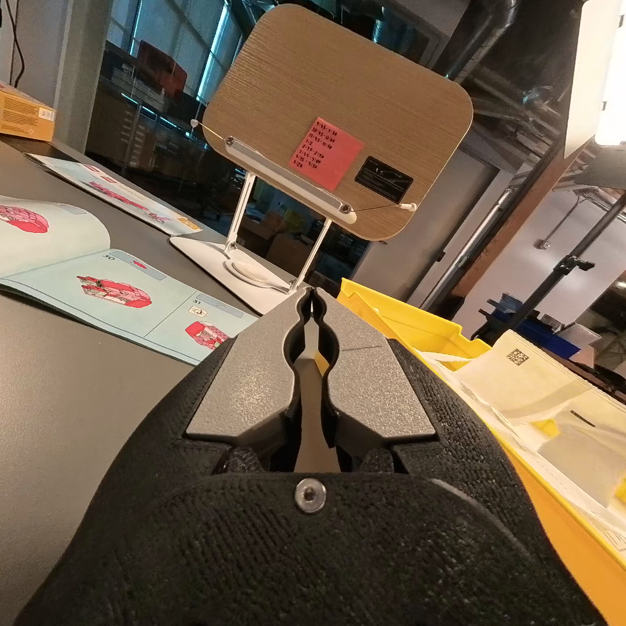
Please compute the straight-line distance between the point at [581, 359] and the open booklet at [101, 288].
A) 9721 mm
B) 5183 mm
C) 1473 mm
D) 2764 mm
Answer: D
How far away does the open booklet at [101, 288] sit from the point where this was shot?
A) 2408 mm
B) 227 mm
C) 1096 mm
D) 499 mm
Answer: B
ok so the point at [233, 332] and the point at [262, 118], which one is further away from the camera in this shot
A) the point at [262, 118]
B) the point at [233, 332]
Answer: A
